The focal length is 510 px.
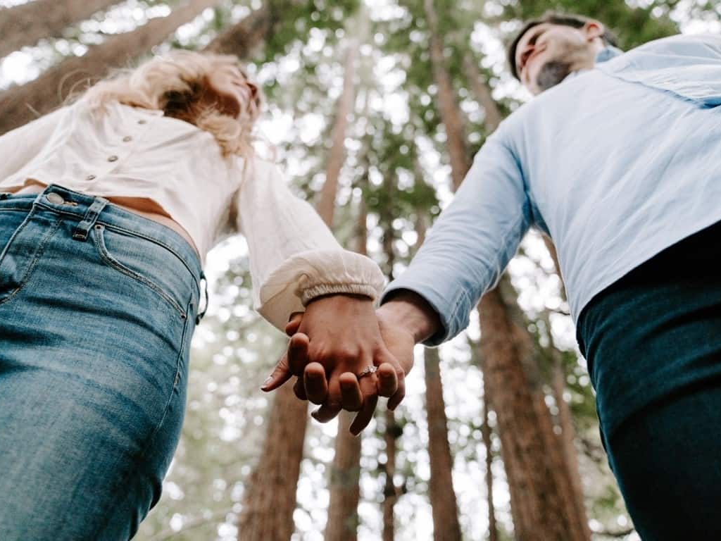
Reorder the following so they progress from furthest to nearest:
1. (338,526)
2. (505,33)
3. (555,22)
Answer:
(505,33), (338,526), (555,22)

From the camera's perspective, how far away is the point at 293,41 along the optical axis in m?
8.28

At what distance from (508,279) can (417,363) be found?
306 cm

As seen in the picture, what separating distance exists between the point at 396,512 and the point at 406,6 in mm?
9783

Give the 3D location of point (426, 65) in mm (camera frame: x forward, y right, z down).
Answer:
(9146, 1185, -3690)

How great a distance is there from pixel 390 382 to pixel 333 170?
7.27m

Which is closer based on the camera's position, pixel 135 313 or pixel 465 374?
pixel 135 313

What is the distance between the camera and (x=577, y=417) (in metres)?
7.91

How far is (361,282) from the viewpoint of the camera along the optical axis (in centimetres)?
117

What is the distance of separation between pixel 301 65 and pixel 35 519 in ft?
31.0

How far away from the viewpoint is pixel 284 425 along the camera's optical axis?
16.9 feet

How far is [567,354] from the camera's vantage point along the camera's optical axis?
303 inches

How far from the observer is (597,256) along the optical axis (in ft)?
3.87

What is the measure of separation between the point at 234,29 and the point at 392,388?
6.56 meters

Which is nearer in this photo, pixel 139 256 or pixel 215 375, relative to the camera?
pixel 139 256

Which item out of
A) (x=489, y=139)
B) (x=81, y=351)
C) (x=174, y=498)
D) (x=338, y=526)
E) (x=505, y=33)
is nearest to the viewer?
(x=81, y=351)

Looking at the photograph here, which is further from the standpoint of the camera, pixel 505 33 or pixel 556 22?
pixel 505 33

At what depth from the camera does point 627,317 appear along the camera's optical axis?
1077 millimetres

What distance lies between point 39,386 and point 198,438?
11467 mm

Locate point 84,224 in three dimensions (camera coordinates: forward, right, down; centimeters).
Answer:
(118, -63, -11)

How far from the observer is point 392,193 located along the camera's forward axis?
8.94 m

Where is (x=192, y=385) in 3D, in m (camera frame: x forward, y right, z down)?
(12.39, -4.07, 2.79)

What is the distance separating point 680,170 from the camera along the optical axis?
1119mm
